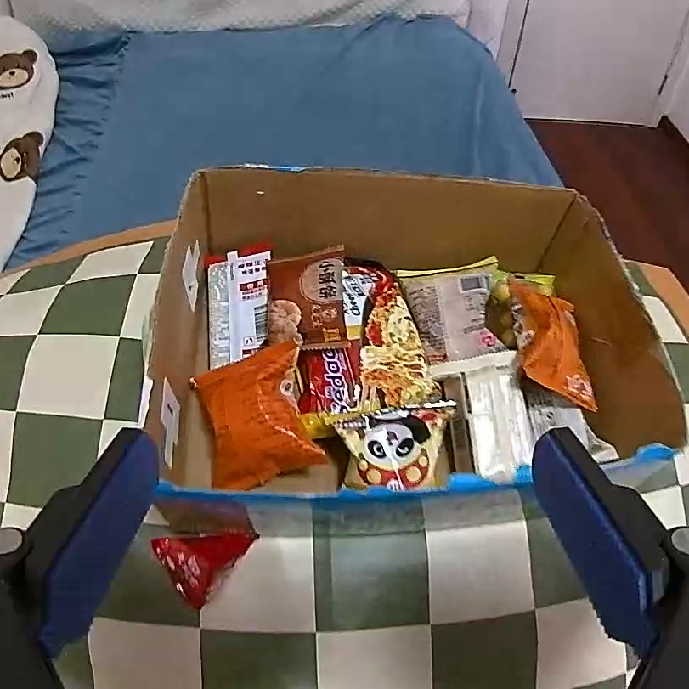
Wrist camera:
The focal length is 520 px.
Estimate the camera's range to the orange bag seen at (251, 394). Roughly is fine. Tell me briefly.
Answer:
The estimated depth of the orange bag seen at (251, 394) from the camera is 323 millimeters.
How far should the jaws open to grab the brown packet seen at (303, 283)? Roughly is fine. Tell me briefly.
Answer:
The real width of the brown packet seen at (303, 283) is roughly 54 millimeters.
Depth reading at the cardboard box seen at (407, 222)? Roughly is fine. Tell me briefly.
Answer:
The camera is separated from the cardboard box seen at (407, 222) by 432 millimeters.
